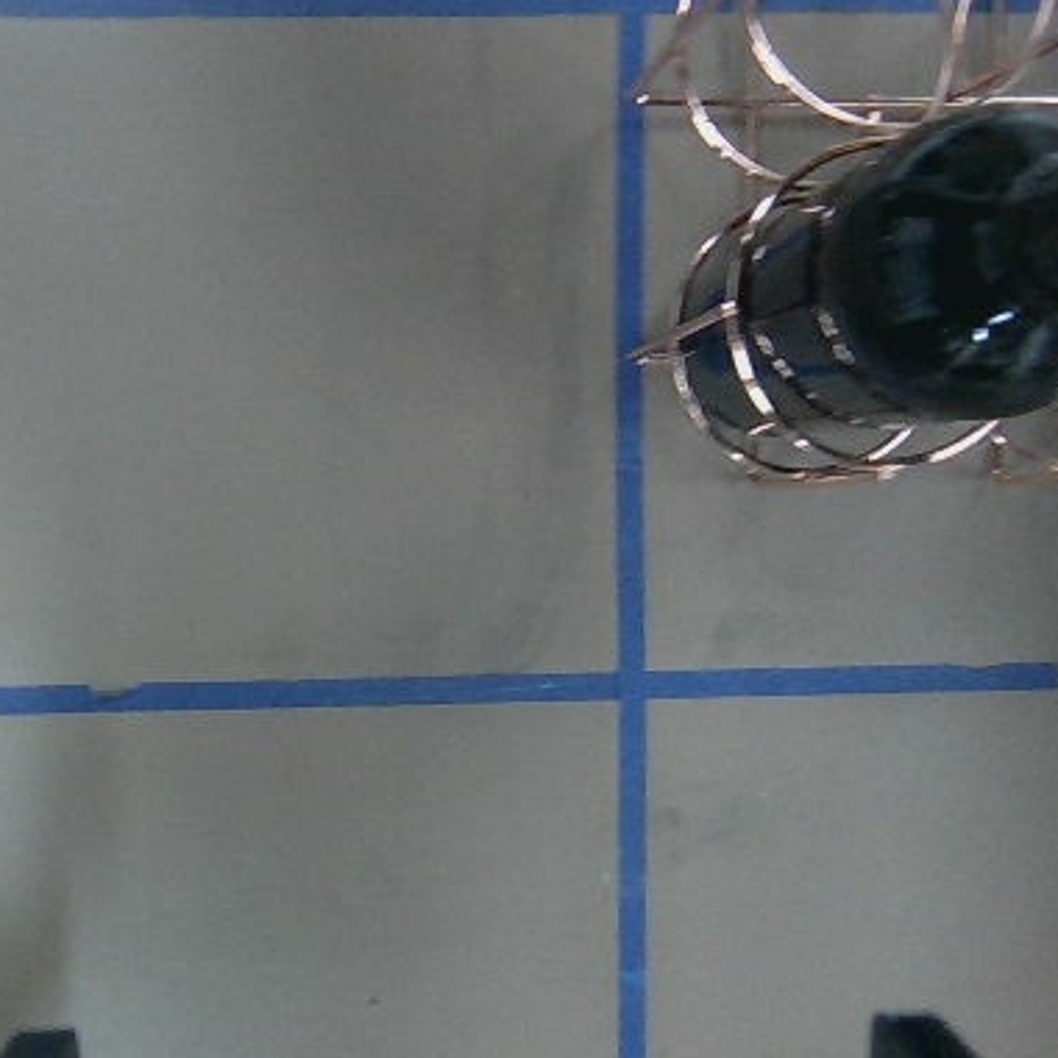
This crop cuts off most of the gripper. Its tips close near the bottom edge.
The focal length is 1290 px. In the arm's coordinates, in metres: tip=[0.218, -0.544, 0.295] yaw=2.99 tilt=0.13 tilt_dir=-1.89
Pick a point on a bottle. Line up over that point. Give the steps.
Bottle: pixel (956, 282)
Going straight down, the gripper lands at: (392, 766)
Gap right in the picture ≈ 0.117 m
Gap up in the picture ≈ 0.124 m
Picture right, in the arm's axes = (cos(yaw), sin(yaw)) = (cos(2.99), sin(2.99)) = (-0.989, 0.151)
Picture up, in the arm's axes = (-sin(yaw), cos(yaw)) = (-0.151, -0.989)
Move = gap right × picture right + gap up × picture up = 0.117 × (-0.989, 0.151) + 0.124 × (-0.151, -0.989) = (-0.134, -0.105) m
New position = tip + move = (0.218, -0.544) + (-0.134, -0.105) = (0.084, -0.649) m
Length of the move = √((-0.134)² + (-0.105)²) = 0.170 m
Already lined up (within 0.02 m)? 0.170 ≥ 0.02, so no
